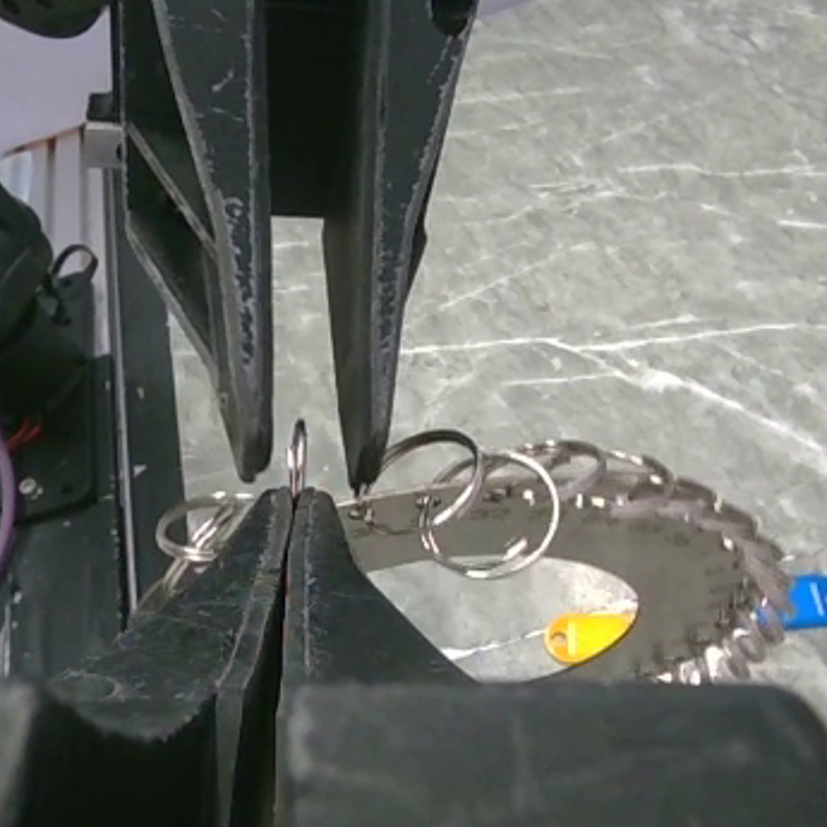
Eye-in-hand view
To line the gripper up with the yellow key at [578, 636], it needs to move 11.5 cm to the right.
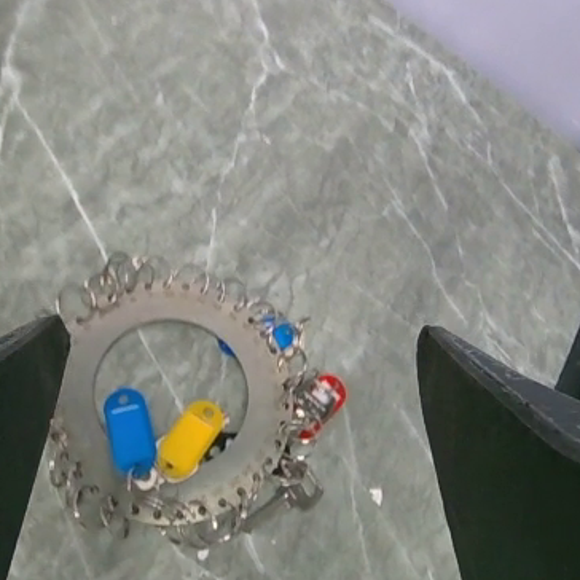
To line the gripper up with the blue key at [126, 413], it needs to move 6.8 cm to the left.
